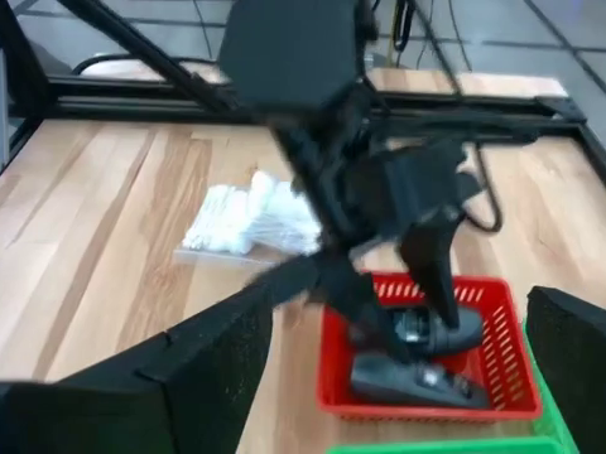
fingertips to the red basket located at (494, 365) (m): 0.262
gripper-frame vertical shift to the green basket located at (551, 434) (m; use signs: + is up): -0.168
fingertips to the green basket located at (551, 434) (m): 0.232
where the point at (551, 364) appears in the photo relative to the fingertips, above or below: below
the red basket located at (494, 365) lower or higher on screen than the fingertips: lower
